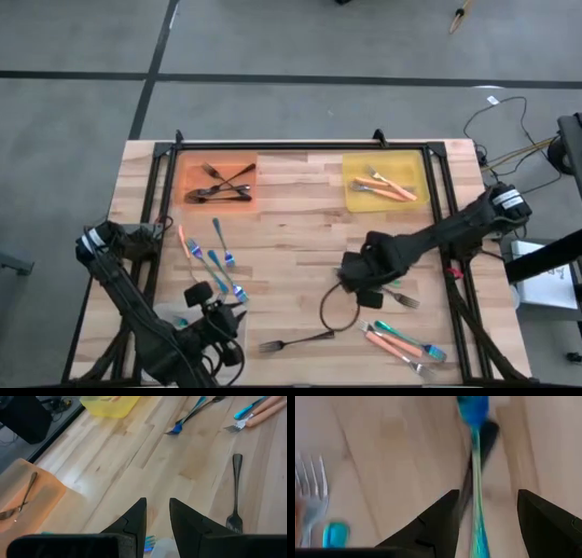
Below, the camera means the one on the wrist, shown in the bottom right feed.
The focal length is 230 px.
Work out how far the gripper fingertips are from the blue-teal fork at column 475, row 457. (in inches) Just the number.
3.4

